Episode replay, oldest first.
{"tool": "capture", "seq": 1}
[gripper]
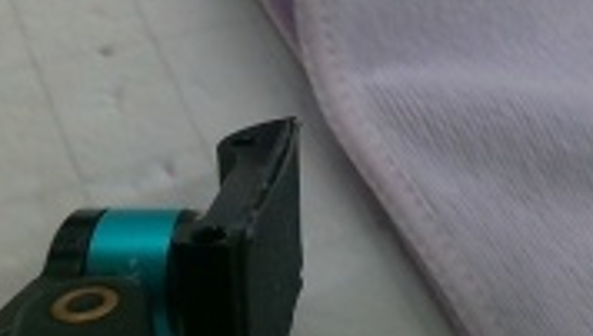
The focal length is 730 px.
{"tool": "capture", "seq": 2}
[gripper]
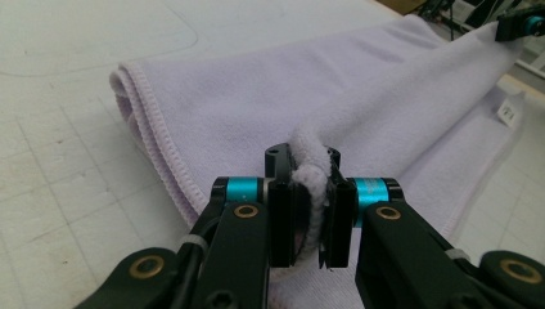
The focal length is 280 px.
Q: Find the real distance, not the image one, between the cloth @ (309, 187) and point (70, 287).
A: 95 mm
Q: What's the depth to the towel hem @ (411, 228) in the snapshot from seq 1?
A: 119 mm
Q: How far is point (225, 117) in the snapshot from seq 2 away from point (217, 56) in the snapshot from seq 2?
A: 88 mm
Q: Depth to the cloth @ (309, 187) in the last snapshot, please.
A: 83 mm
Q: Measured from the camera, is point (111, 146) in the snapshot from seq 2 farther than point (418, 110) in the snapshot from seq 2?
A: No
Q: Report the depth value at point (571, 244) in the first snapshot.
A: 113 mm
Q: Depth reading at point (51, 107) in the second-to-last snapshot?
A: 121 mm
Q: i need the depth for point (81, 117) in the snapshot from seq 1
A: 122 mm
